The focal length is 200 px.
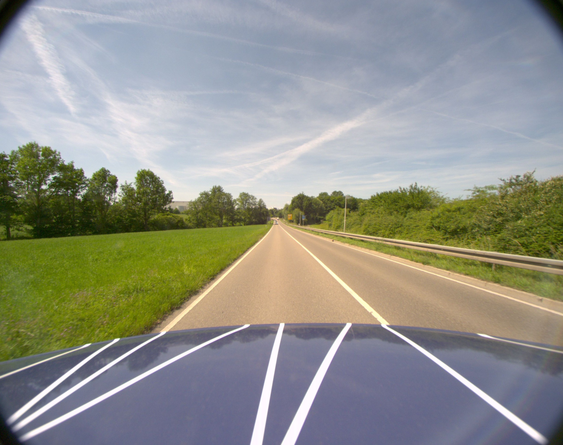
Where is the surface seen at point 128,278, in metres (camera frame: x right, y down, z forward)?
(-4.73, 1.64, 6.08)

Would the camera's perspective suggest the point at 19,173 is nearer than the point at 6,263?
No

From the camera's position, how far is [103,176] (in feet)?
153

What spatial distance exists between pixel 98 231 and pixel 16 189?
1365cm

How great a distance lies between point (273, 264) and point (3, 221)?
49.5m

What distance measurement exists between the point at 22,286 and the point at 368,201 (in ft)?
93.3

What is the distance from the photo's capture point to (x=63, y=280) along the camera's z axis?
5.95 meters

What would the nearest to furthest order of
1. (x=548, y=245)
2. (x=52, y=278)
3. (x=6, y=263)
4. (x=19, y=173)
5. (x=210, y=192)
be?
(x=52, y=278), (x=548, y=245), (x=6, y=263), (x=19, y=173), (x=210, y=192)

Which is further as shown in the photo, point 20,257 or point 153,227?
point 153,227

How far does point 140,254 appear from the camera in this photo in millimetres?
10321

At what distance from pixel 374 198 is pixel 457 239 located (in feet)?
50.4

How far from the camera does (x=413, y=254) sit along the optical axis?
28.9 ft

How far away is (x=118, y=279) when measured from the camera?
19.2ft

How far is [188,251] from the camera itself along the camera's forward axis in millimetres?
11901

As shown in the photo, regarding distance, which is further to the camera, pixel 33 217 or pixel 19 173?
pixel 33 217

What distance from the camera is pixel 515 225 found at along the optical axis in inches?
332

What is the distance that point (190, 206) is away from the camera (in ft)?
247

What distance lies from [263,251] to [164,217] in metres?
60.4

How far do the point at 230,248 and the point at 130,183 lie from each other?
53085mm

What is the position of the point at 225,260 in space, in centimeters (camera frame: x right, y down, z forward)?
(-234, 147, 805)

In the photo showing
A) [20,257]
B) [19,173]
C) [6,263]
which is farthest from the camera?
[19,173]

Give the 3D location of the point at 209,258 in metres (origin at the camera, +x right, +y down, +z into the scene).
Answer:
(-3.24, 1.47, 8.70)

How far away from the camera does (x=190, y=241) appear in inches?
775
